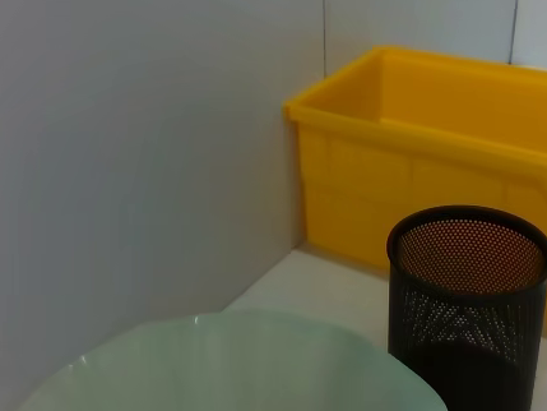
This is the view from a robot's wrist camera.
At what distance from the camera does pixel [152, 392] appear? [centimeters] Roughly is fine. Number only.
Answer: 42
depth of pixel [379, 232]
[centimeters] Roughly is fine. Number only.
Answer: 54
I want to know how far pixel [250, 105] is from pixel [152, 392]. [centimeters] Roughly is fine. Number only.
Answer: 19
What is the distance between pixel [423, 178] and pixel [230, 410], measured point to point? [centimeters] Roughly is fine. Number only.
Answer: 19
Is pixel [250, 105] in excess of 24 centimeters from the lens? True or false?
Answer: True.
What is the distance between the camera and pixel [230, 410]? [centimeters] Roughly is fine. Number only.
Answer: 43
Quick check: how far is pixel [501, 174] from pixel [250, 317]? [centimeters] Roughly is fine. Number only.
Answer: 17
